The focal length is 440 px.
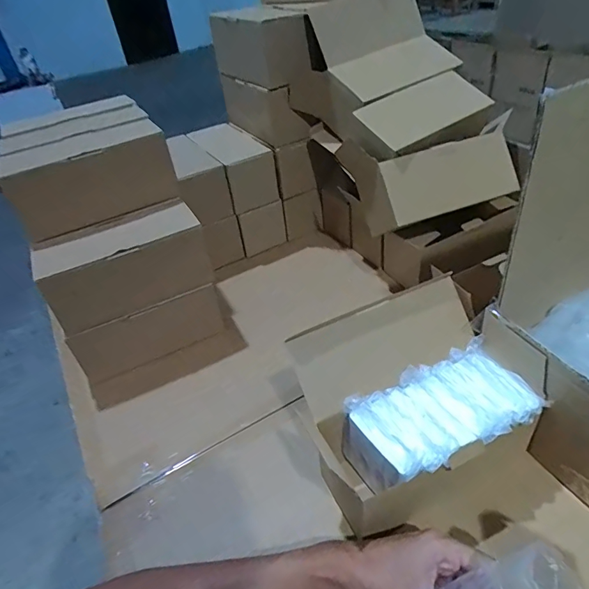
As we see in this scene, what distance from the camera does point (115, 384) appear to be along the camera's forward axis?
0.643m

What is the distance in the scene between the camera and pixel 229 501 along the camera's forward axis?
502 mm

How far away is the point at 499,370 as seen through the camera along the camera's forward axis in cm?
46.7

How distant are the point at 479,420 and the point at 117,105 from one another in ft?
2.321

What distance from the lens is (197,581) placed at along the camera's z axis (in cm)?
36.9

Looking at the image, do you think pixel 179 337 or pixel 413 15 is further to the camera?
pixel 413 15

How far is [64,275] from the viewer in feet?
1.752

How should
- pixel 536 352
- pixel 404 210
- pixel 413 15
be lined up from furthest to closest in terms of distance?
1. pixel 413 15
2. pixel 404 210
3. pixel 536 352

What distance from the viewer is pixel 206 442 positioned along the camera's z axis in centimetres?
54.6

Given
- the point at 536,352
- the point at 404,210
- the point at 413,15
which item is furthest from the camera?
the point at 413,15

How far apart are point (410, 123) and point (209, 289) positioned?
0.378m

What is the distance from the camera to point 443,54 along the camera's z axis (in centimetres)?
76.3

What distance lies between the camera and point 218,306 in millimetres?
668

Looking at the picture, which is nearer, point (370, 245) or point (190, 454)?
point (190, 454)

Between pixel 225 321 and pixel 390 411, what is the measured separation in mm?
327

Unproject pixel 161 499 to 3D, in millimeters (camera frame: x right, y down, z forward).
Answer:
(-152, 236, 501)

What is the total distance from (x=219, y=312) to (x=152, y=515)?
0.291m

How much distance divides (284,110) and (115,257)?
417 mm

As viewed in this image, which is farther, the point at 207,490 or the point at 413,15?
the point at 413,15

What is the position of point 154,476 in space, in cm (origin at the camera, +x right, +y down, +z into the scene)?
(-16.5, 21.6, 51.7)

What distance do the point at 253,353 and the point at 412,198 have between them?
1.066 feet

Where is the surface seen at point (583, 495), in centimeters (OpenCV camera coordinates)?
(29.0, 20.2, 43.8)

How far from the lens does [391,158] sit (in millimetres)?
609
